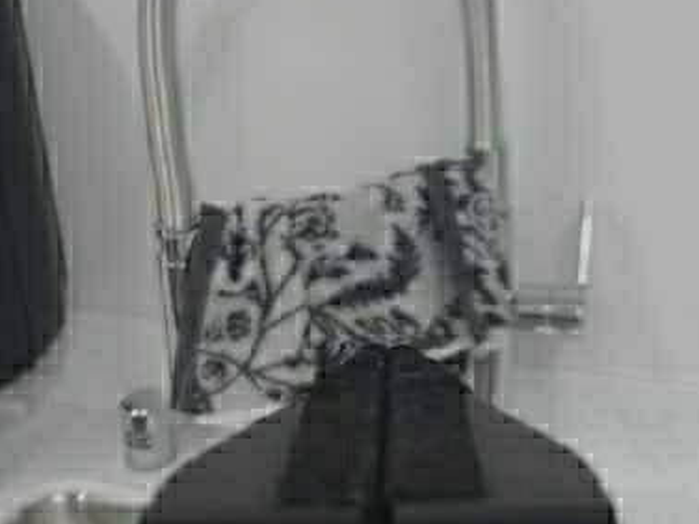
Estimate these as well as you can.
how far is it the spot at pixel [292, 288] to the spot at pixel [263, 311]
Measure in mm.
22 mm.
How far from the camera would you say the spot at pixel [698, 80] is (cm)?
72.6 cm.
